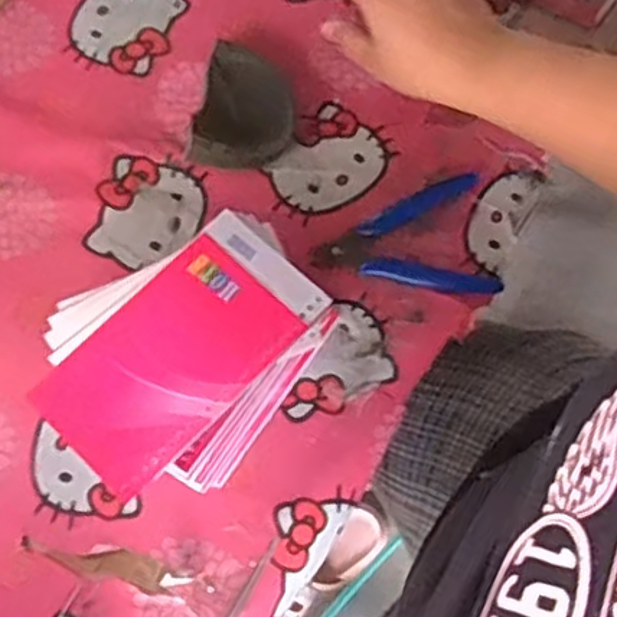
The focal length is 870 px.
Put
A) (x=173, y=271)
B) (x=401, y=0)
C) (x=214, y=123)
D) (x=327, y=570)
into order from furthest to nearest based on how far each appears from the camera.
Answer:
(x=327, y=570) → (x=214, y=123) → (x=401, y=0) → (x=173, y=271)

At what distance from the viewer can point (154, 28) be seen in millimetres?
623

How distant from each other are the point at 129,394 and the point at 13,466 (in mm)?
125

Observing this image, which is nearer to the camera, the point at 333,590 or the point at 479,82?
the point at 479,82

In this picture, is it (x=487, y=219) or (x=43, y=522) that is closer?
(x=43, y=522)

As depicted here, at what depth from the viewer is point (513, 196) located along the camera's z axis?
591mm

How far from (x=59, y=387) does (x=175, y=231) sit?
6.39 inches

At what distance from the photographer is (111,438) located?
0.440 m

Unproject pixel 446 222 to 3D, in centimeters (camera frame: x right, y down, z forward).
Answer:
(9.2, -5.7, 58.2)

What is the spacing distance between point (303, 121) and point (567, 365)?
0.808 feet

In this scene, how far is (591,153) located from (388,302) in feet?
0.497

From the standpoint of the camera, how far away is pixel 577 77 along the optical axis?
0.500 meters

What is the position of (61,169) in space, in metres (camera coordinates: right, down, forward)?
(-0.168, -0.094, 0.589)

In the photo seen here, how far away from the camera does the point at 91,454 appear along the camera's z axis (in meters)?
0.437

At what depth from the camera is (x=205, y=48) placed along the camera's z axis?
2.034 ft

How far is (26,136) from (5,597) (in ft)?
0.996

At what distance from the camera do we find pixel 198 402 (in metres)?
0.447

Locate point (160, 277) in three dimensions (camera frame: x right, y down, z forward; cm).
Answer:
(-8.1, -1.7, 47.3)

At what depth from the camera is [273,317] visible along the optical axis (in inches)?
18.23

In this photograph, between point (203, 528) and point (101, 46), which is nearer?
point (203, 528)

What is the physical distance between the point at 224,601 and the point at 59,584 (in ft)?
0.318

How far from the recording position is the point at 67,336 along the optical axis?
1.535ft

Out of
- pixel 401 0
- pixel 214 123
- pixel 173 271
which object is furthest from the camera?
pixel 214 123
